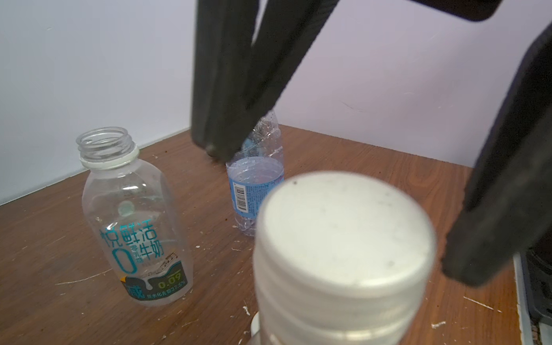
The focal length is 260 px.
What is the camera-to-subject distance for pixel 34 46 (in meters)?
0.484

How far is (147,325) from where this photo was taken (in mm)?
261

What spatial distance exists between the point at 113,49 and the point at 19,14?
0.125 metres

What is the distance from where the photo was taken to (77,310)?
0.920 ft

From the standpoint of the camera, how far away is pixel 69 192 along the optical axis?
0.480 m

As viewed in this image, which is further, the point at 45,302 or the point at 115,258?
the point at 45,302

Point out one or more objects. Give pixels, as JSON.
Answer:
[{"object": "blue-labelled clear plastic bottle", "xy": [255, 192]}, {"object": "dark label band", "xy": [157, 285]}]

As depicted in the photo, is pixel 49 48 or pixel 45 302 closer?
pixel 45 302

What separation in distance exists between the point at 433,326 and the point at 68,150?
0.636 m

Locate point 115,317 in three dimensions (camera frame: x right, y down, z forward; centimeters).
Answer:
(-16.1, 13.7, 27.1)

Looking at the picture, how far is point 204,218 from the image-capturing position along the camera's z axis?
400 millimetres

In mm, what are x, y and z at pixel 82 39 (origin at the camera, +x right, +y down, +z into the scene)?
(-323, -205, 530)

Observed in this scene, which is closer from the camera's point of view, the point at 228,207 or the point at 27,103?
the point at 228,207

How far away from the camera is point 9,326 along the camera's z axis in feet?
0.893

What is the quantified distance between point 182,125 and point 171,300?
514 mm

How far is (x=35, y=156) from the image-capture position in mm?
503

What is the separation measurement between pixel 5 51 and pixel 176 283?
43.0 centimetres

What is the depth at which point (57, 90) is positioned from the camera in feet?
1.684
